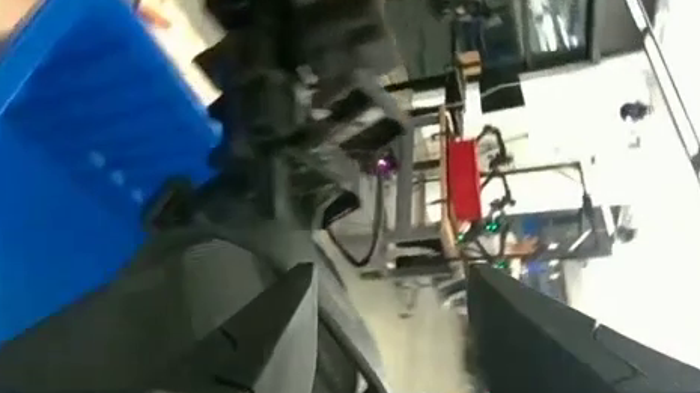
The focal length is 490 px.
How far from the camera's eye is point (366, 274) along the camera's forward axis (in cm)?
422.1

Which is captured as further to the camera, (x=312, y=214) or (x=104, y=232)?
(x=104, y=232)

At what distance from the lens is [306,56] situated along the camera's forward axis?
339mm

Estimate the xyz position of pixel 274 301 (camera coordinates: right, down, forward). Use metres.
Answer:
(-0.013, 0.018, 0.085)

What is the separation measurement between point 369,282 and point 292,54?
410.2 centimetres

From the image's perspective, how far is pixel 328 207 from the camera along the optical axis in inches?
11.62

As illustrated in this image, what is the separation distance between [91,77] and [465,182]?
11.487ft

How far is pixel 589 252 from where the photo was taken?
4.310 metres

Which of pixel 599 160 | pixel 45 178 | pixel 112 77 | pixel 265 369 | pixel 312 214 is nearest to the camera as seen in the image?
pixel 265 369

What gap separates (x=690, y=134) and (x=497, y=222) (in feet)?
4.987

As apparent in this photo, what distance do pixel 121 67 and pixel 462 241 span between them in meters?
3.761

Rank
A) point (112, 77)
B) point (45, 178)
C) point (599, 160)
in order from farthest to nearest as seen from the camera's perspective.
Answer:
point (599, 160)
point (45, 178)
point (112, 77)

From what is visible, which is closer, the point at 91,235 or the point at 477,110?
the point at 91,235

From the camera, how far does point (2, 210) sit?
0.464 metres

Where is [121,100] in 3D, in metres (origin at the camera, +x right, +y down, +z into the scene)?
(-0.202, -0.085, 0.436)

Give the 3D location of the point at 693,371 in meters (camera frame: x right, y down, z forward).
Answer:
(0.043, 0.022, 0.061)

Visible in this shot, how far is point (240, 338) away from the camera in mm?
73

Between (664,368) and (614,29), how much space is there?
5540mm

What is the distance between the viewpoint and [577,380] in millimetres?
63

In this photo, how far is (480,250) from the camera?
13.321 ft

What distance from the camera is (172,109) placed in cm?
44.2

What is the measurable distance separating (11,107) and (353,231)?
11.304 ft

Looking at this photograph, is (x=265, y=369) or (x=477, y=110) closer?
(x=265, y=369)
